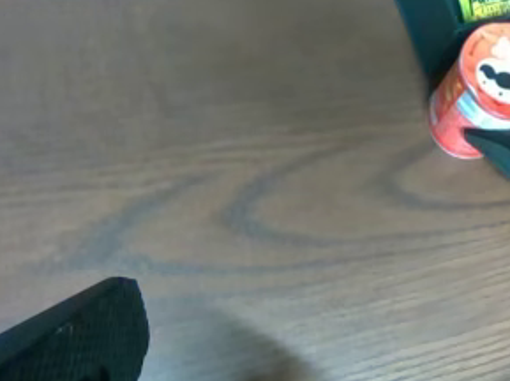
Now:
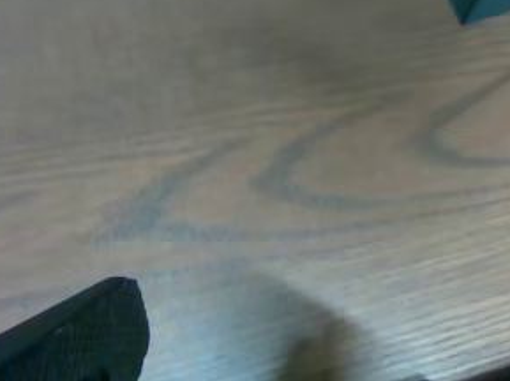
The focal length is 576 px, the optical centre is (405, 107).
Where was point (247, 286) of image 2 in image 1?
[202, 321]
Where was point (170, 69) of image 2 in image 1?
[137, 102]
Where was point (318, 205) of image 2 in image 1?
[277, 242]
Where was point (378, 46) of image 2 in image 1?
[344, 89]
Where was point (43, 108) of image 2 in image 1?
[5, 134]
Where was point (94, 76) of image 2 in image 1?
[60, 105]
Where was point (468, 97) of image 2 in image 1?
[428, 142]
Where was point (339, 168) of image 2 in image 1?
[300, 206]
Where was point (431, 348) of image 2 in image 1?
out of view
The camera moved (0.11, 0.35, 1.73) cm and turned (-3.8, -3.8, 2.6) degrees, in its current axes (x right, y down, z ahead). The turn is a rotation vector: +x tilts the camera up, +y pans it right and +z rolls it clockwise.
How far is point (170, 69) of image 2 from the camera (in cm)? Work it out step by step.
Same point in image 1: (137, 102)
Lens distortion: small
Without the rotation = (137, 102) rotated by (3.8, 3.8, -2.6) degrees = (181, 75)
Parallax in x = 181 - 170 = 11 px
Pixels from centre = 181 - 405 = -224 px
Depth = (focal length * move right - pixels from centre * move ahead) / parallax = (576 * 0.11 - (-224) * 1.73) / 11 = (63.36 - (-387.52)) / 11 = 450.88 / 11 = 41.0 cm
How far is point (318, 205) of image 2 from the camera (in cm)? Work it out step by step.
Same point in image 1: (277, 242)
Lens distortion: small
Without the rotation = (277, 242) rotated by (3.8, 3.8, -2.6) degrees = (323, 206)
Parallax in x = 323 - 318 = 5 px, too small to triangulate
Estimated depth: about 39.9 cm
